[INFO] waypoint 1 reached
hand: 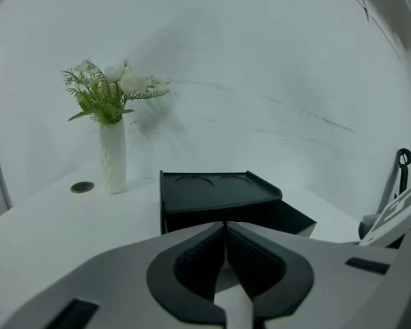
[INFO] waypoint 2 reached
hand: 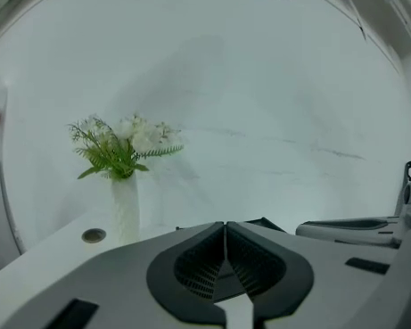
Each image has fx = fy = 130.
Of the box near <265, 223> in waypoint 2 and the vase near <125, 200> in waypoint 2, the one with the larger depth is the box.
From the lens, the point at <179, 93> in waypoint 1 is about 33.9 centimeters away.
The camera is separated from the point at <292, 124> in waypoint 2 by 35.8 centimeters.
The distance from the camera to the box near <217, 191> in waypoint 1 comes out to 24.6 centimeters.
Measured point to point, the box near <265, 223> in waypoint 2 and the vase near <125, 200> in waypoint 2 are 32.8 centimeters apart.
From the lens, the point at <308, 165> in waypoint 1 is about 42.6 centimeters away.
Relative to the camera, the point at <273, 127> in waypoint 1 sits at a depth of 37.9 centimeters.
